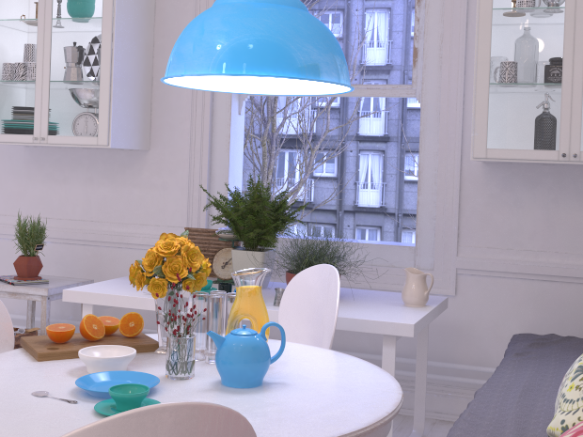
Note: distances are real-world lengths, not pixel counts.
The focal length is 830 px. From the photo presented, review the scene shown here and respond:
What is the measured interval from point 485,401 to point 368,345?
64.0 inches

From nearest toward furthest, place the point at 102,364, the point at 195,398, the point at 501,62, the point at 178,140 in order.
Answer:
the point at 195,398 → the point at 102,364 → the point at 501,62 → the point at 178,140

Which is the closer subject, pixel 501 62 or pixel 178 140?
pixel 501 62

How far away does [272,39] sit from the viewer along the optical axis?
2.20 metres

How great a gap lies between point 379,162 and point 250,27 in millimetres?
5413

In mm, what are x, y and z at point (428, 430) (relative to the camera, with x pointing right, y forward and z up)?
(624, 3831, -965)

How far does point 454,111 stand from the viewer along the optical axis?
13.0 feet

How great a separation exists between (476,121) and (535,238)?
0.69m

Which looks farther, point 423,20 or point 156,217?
point 156,217

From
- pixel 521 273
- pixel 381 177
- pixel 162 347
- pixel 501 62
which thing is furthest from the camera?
pixel 381 177

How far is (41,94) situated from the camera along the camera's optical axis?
432 centimetres

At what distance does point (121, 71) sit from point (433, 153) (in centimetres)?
163

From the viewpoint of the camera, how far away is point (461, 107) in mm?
3948

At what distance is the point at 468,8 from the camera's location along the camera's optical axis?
12.9ft

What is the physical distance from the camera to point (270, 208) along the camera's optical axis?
371cm

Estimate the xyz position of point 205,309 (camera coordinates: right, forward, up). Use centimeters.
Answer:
(-22, 213, -23)

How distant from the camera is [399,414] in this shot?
407 centimetres

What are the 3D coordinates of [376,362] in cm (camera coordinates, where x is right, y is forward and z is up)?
(42, 418, -71)

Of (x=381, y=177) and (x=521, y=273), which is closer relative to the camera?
(x=521, y=273)

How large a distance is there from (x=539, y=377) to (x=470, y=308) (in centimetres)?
112

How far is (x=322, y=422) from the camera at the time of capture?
1.83 m

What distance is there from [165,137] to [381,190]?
338 cm

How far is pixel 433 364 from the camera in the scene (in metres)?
4.01
